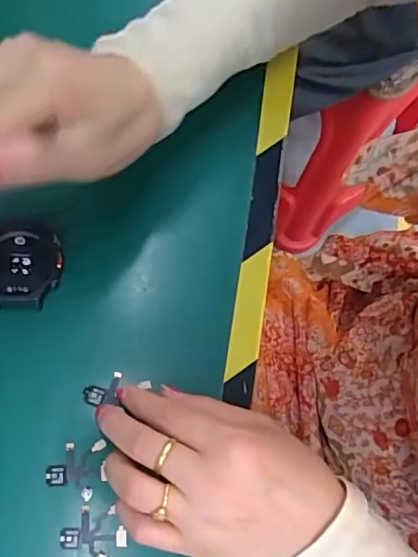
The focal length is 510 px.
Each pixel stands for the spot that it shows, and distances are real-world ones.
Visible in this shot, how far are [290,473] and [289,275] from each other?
27.7cm

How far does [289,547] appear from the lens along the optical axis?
23.9 cm

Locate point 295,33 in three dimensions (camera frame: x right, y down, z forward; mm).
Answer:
(49, -142, 359)

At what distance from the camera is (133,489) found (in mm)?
230

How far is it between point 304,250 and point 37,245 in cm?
93.8

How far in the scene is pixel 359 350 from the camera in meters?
0.431

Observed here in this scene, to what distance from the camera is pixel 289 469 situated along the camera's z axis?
0.786 ft

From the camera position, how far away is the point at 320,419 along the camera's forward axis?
0.434 meters

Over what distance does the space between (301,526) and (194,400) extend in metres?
0.083

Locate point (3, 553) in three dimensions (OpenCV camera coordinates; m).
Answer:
(-0.108, 0.145, 0.237)

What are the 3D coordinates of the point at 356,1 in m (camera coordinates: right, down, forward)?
(0.087, -0.166, 0.380)

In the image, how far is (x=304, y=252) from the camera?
1.198 m

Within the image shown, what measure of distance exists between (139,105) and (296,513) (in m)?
0.207

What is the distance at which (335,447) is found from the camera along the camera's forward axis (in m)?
0.425

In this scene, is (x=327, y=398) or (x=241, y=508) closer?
(x=241, y=508)

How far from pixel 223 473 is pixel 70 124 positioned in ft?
0.553

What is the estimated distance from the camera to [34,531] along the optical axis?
24.4cm

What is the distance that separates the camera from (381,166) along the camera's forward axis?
0.306m

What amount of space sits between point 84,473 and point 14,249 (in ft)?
0.459
